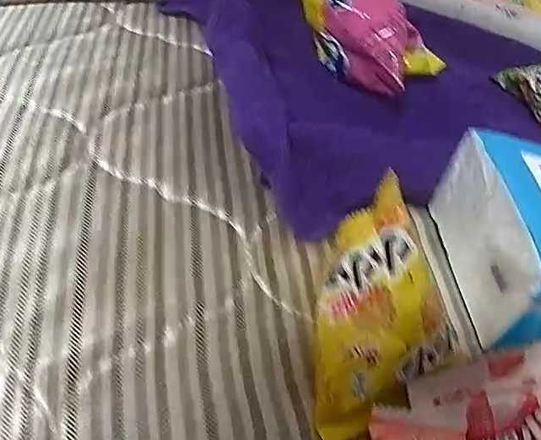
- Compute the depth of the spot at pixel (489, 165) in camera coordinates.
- ~21.7 cm
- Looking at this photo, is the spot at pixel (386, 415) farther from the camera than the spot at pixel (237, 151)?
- No
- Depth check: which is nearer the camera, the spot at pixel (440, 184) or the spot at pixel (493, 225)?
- The spot at pixel (493, 225)
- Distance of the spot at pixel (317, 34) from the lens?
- ~32.5 cm
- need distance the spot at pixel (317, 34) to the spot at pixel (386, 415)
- ~24.9 cm
